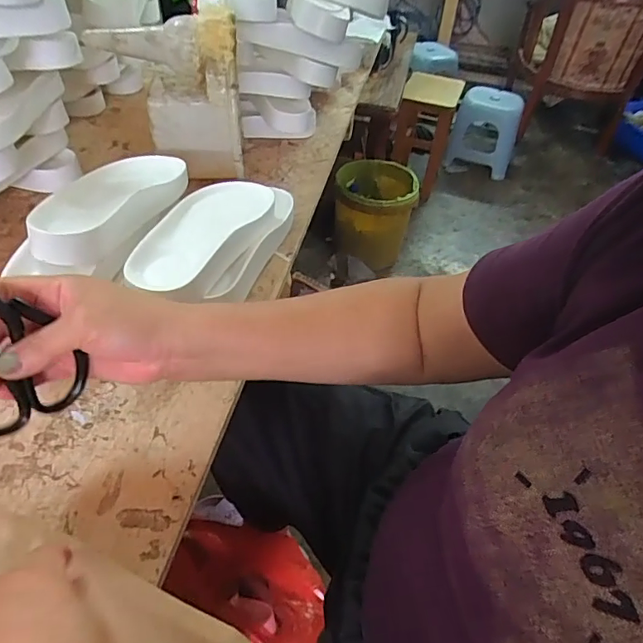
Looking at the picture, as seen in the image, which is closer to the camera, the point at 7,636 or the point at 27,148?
the point at 7,636

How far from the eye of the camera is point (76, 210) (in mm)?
498

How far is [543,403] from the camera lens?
0.800 feet

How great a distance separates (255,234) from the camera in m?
0.576

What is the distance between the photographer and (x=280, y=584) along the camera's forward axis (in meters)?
0.851

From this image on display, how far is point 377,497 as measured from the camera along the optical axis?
473mm

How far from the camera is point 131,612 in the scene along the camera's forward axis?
0.296 metres

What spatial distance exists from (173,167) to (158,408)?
0.322m

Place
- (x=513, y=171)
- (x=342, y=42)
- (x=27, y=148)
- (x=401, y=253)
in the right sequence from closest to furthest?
1. (x=27, y=148)
2. (x=342, y=42)
3. (x=401, y=253)
4. (x=513, y=171)

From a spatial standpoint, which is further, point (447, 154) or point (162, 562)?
point (447, 154)

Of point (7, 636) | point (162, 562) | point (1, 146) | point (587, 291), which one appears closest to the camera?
point (7, 636)

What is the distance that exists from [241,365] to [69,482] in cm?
16.2

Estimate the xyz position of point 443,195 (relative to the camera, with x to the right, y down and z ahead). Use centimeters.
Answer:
(53.8, -55.6, 219.7)

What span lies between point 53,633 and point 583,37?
8.916 ft

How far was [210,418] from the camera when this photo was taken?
1.446 feet

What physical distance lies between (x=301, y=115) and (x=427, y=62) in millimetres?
2121

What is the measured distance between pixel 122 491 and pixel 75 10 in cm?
67.9

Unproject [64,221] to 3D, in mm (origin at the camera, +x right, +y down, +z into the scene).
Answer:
(-240, -93, 465)

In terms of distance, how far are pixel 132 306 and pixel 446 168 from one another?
2.190m

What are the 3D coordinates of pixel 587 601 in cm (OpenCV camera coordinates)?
(10.8, 11.4, 20.3)

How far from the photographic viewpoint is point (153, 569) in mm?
345

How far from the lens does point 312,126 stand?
0.836 m
